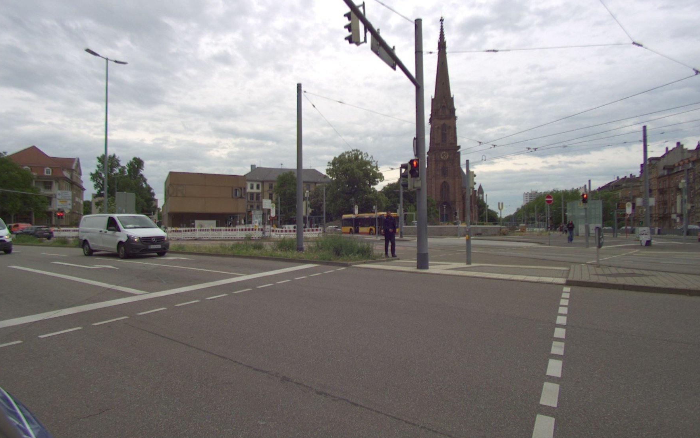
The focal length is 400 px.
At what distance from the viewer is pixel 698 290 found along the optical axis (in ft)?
24.3

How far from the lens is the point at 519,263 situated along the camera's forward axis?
44.9 feet

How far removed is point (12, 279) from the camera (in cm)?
1016

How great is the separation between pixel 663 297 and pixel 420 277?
4.50 m

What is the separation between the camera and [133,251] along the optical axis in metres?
16.4

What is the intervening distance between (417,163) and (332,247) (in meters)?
5.65

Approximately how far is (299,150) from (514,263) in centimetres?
929

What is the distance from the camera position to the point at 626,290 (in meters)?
7.62

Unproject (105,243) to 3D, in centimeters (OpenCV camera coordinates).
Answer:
(-1054, 104, 1666)

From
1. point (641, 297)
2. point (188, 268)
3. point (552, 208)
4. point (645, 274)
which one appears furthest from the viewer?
point (552, 208)

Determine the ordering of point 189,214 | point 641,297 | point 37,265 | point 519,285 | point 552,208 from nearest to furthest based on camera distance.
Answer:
point 641,297
point 519,285
point 37,265
point 552,208
point 189,214

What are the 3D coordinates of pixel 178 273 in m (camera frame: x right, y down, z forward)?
(-4.88, 1.49, 11.07)

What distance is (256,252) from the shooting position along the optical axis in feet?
53.6

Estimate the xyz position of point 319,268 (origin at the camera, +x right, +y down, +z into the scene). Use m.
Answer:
(-0.90, 1.41, 11.59)

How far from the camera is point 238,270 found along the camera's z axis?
38.1 feet

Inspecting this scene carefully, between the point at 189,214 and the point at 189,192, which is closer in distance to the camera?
the point at 189,192

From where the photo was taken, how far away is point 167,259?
15.1 meters

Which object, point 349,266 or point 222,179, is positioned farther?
point 222,179

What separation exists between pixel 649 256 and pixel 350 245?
1166 cm

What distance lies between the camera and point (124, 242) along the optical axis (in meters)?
16.2

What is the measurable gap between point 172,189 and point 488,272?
43.7 m

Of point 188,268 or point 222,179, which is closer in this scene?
point 188,268

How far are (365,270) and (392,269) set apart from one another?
742mm
